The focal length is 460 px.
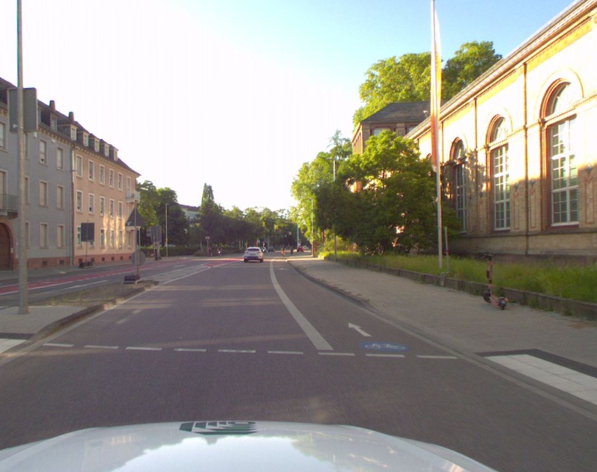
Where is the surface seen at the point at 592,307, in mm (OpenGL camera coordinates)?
(5120, -1282, -9512)

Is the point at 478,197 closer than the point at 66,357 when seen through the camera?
No

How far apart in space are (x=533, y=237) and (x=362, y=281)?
840 cm

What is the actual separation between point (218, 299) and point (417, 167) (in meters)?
20.5

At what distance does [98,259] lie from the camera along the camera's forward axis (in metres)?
45.8

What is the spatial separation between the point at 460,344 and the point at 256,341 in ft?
10.5

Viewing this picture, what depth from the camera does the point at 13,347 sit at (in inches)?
243

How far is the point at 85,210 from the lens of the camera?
43.0m

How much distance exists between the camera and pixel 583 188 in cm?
1958

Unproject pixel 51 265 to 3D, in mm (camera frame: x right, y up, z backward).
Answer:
(-20764, -2449, -35771)

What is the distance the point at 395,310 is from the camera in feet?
38.8

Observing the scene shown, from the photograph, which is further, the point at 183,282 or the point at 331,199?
the point at 331,199

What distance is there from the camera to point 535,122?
2244 cm

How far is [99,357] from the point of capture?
5.97m

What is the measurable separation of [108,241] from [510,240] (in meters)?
39.2

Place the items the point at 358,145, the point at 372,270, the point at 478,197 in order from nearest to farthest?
the point at 372,270
the point at 478,197
the point at 358,145

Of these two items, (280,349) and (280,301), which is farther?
(280,301)

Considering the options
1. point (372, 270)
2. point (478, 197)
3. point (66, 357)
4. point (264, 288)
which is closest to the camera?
point (66, 357)

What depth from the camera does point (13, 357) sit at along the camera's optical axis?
5750mm

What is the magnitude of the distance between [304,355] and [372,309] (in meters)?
5.86

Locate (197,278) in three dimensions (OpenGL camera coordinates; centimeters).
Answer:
(-499, -205, -2188)

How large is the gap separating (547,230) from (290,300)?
1328cm

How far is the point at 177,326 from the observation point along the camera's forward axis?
8560 millimetres
